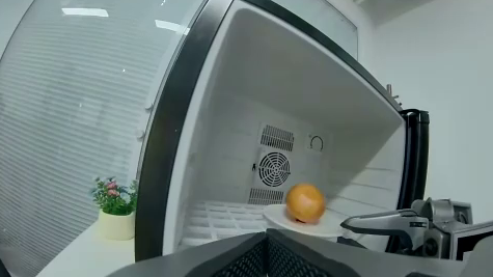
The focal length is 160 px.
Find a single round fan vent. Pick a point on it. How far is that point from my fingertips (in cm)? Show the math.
Where the fingertips would meet: pixel (280, 223), depth ≈ 11.0 cm
Single round fan vent: pixel (273, 169), depth ≈ 36.3 cm
Forward = object depth - fingertip depth = 36.3 - 11.0 = 25.3 cm
Right of the fingertips ≈ 0.1 cm
Down from the fingertips ≈ -1.2 cm
Straight-line distance = sqrt(forward^2 + right^2 + down^2) = sqrt(25.3^2 + 0.1^2 + (-1.2)^2) = 25.3 cm
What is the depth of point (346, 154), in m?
0.389
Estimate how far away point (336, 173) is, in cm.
40.4
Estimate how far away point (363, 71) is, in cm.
19.9
